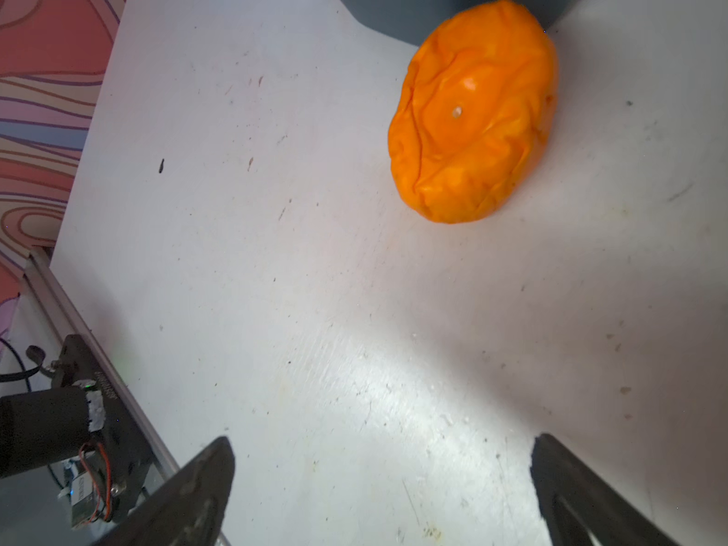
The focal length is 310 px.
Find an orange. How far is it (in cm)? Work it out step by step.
Location: (470, 125)
Edge pixels: (401, 89), (548, 135)
Size in the image = sqrt((548 - 401)^2 + (135 - 89)^2) = 154 px
Real size ≈ 6.3 cm
Depth = focal length * real size / size in the image = 310 * 6.3 / 154 = 12.7 cm
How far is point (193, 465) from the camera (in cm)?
8.1
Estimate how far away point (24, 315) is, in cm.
43.9
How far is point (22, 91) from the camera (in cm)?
39.3
